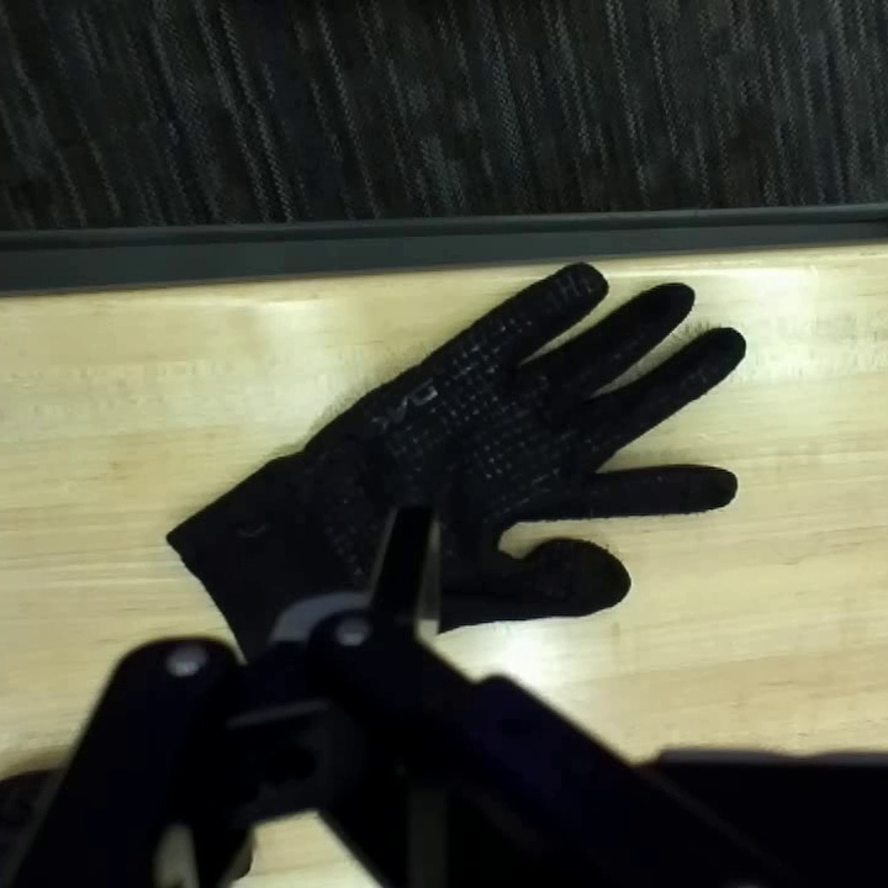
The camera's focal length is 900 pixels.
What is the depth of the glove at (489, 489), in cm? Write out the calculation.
Actual size ≈ 12.1 cm
Edge pixels: (409, 370), (572, 614)
Size in pixels = √((572 - 409)² + (614 - 370)²) = 293 px
Distance = focal length · actual size / size in pixels = 900 · 12.1 / 293 = 37.2 cm
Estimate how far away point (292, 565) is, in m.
0.356
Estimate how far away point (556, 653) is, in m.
0.399
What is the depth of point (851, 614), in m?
0.415
